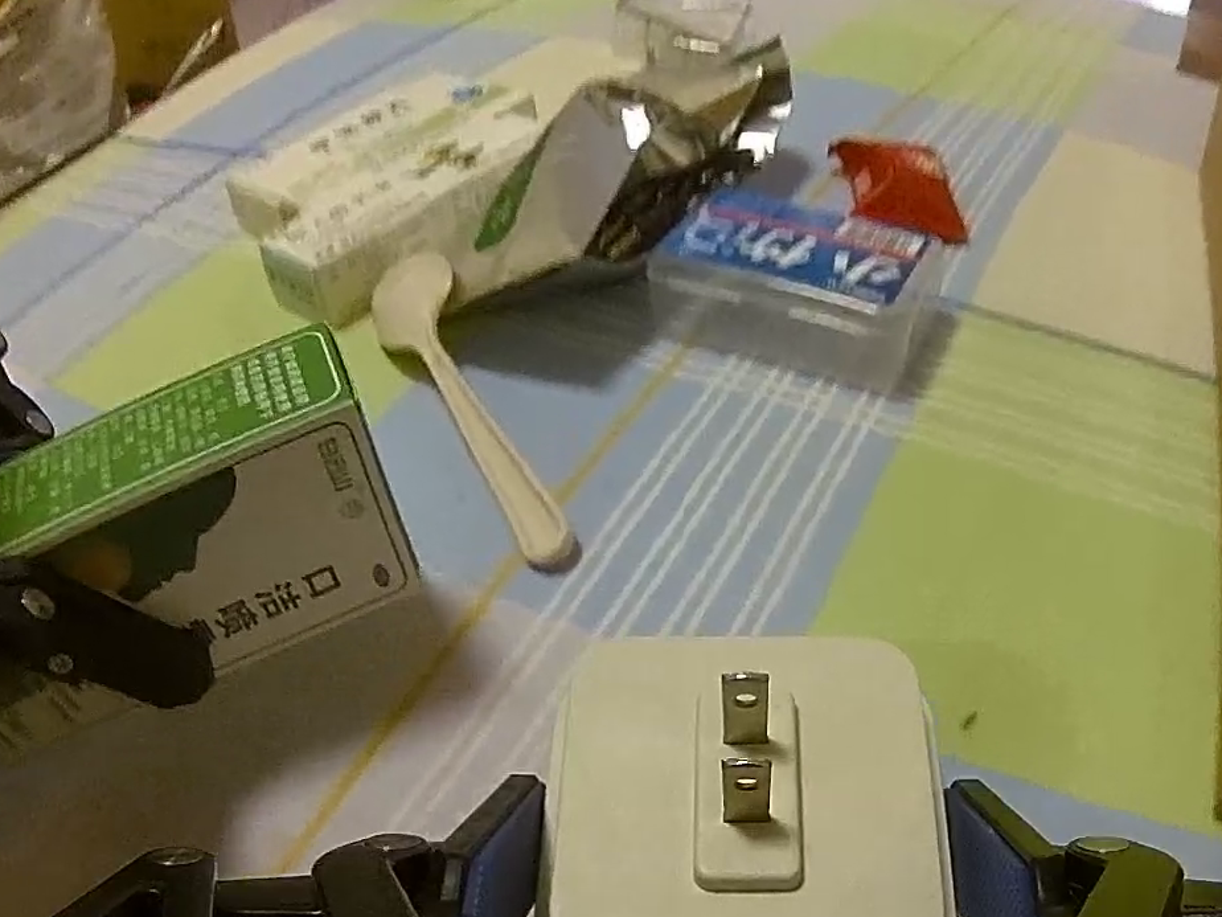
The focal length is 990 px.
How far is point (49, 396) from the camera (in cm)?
29.7
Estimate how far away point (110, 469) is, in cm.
15.8
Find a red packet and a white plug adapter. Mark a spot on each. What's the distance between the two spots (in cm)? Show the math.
Red packet: at (897, 179), depth ≈ 35.4 cm
White plug adapter: at (743, 836), depth ≈ 12.3 cm
Difference across the image ≈ 18.9 cm
Depth difference = 35.4 - 12.3 = 23.1 cm
Distance = sqrt(difference across the image^2 + depth difference^2) = sqrt(18.9^2 + 23.1^2) = 29.8 cm
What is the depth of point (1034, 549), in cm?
25.5
